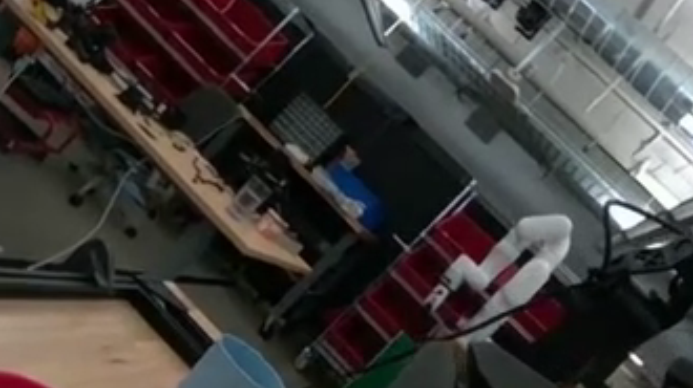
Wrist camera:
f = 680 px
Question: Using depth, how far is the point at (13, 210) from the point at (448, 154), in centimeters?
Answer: Around 284.3 cm, point to point.

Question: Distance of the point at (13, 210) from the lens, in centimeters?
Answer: About 306.3 cm from the camera.

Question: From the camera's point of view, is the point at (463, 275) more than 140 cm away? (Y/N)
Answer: Y.

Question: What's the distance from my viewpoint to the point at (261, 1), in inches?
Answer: The depth is 196.5 in.

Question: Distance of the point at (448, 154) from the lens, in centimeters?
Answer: Estimated at 486.7 cm.

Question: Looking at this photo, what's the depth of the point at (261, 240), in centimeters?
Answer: Approximately 239.5 cm.

